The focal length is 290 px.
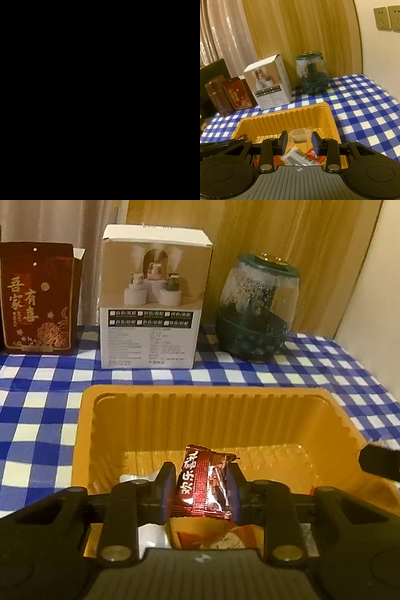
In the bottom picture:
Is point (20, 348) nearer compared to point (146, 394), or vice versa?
point (146, 394)

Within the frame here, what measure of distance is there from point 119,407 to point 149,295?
155mm

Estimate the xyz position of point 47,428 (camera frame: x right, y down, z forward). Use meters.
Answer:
(-0.166, 0.031, 0.287)

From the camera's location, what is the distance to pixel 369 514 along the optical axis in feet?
0.24

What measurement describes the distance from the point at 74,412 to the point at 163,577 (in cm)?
29.7

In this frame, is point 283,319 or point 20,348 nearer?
point 20,348

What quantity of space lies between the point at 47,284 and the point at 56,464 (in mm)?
229

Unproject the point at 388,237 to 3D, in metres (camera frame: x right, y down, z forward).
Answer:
(0.401, -0.346, 0.459)

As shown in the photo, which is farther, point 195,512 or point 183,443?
point 183,443

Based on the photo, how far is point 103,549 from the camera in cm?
6.1

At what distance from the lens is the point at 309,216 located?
446 millimetres

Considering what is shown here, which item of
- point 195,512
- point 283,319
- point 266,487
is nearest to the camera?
point 266,487

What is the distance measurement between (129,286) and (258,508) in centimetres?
31.0

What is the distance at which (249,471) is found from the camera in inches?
11.80

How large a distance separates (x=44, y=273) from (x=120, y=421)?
0.728 feet

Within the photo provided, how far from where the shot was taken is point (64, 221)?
0.98 metres

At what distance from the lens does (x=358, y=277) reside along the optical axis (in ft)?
1.84

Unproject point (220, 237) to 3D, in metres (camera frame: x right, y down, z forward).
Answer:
(0.035, -0.274, 0.442)

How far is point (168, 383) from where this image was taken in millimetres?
394

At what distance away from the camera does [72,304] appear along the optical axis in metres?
0.36

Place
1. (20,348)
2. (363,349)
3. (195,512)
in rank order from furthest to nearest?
(363,349) > (20,348) > (195,512)

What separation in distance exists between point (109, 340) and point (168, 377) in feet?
0.31

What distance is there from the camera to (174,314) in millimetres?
367
